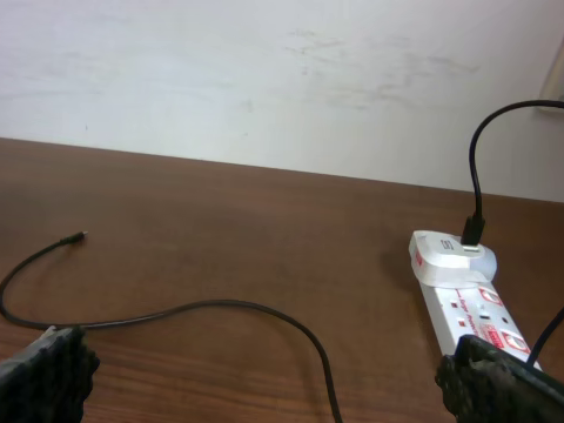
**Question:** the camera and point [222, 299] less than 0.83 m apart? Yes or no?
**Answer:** Yes.

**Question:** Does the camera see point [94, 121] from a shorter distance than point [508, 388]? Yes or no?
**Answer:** No.

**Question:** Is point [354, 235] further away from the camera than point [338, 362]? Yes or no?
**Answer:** Yes.

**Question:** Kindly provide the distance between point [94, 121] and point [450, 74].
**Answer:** It's about 0.553 m.

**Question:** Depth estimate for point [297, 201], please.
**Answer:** Looks like 0.540 m.

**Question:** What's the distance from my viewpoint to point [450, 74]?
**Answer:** Looks like 0.541 m.

